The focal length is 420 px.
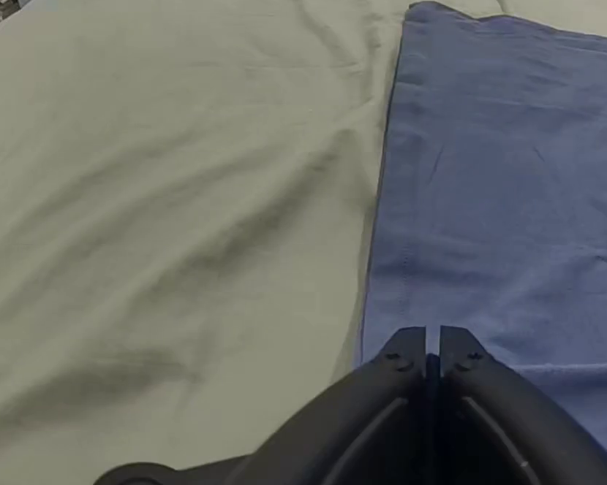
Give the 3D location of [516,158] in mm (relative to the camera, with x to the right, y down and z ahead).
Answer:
(136, -52, 239)

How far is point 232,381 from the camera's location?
182 millimetres

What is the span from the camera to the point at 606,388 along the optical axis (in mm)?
145

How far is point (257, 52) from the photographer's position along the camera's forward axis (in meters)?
0.37

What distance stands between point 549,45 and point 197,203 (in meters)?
0.37

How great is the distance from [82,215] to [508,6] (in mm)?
511

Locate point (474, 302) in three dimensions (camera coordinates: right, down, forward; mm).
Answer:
(78, 30, 183)

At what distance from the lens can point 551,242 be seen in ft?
0.64

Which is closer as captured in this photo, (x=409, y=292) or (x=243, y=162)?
(x=409, y=292)

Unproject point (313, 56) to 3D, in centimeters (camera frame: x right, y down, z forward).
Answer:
(0.3, -16.7, 35.4)

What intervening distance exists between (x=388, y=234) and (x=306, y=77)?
0.593 ft

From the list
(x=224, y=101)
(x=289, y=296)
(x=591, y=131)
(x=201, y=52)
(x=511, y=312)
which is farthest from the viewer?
(x=201, y=52)

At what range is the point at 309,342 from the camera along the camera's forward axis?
18.9 cm

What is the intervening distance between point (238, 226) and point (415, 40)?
26.0 centimetres

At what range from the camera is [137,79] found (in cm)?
36.7

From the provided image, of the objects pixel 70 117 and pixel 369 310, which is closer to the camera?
pixel 369 310

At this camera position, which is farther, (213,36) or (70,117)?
(213,36)

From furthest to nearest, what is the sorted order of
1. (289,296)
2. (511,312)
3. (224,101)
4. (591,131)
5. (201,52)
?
(201,52), (224,101), (591,131), (289,296), (511,312)

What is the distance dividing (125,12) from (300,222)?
484 mm

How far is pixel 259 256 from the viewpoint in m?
0.22

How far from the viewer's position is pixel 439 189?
0.23 meters

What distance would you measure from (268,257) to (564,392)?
6.17 inches

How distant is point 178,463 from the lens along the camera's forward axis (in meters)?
0.16
